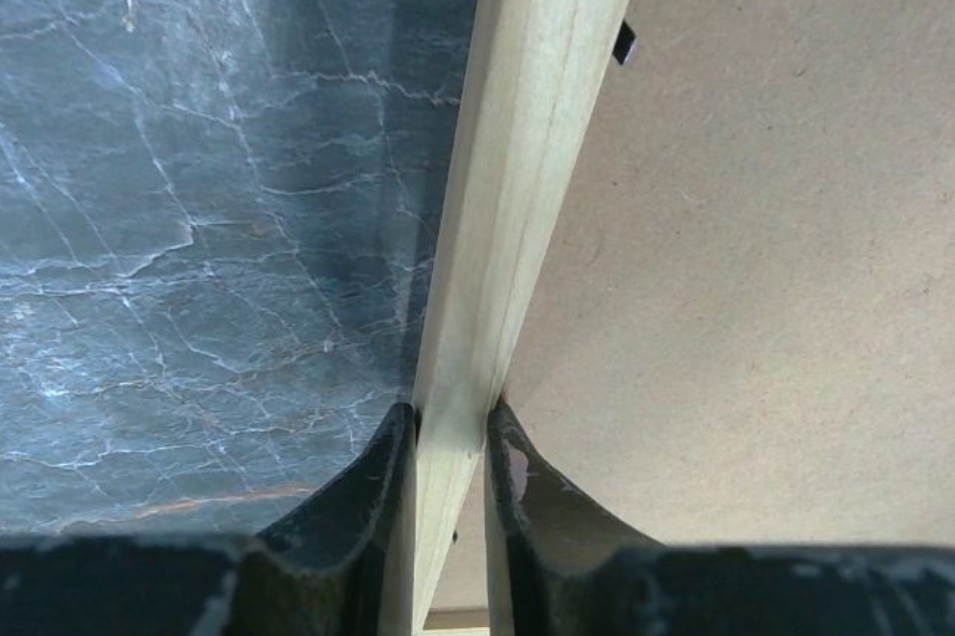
Horizontally, the wooden strip at (547,19) is offset from the gripper to the right.
